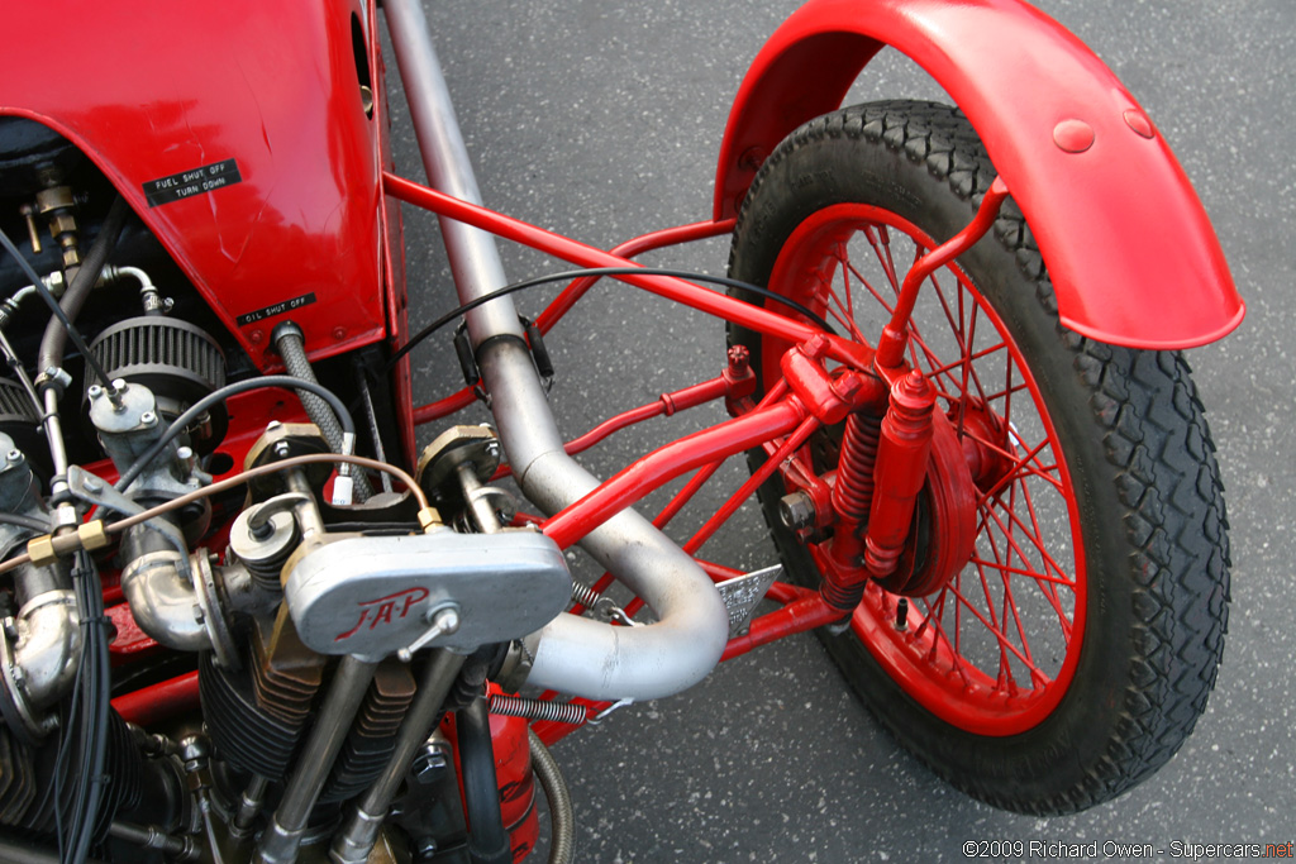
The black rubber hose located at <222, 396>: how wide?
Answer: The black rubber hose located at <222, 396> measures 0.01 metres across.
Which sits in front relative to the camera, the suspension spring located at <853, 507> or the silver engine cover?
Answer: Of the suspension spring located at <853, 507> and the silver engine cover, the one in front from the camera's view is the silver engine cover.
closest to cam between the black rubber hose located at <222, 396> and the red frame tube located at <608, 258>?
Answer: Between the black rubber hose located at <222, 396> and the red frame tube located at <608, 258>, the one closer to the camera is the black rubber hose.
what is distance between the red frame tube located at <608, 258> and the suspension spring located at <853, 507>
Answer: The Euclidean distance from the red frame tube located at <608, 258> to the suspension spring located at <853, 507> measures 0.34 metres.
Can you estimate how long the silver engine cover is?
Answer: The physical length of the silver engine cover comes to roughly 0.18 metres.
